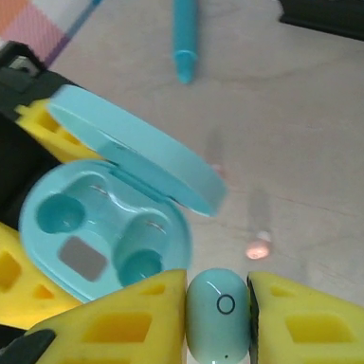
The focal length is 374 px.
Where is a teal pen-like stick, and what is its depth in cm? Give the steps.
Location: (184, 16)
Edges: (172, 18), (197, 18)
Size in pixels = 197 - 172 = 25 px
Real size ≈ 3.4 cm
Distance = focal length · real size / size in pixels = 374 · 3.4 / 25 = 50.9 cm
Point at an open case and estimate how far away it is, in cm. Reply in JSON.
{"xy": [103, 225], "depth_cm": 11.8}
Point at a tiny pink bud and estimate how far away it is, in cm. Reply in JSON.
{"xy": [257, 250], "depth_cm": 33.5}
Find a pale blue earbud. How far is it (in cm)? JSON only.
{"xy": [217, 314], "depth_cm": 7.9}
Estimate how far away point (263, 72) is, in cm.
44.2
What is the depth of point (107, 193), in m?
0.12
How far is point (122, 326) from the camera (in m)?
0.07
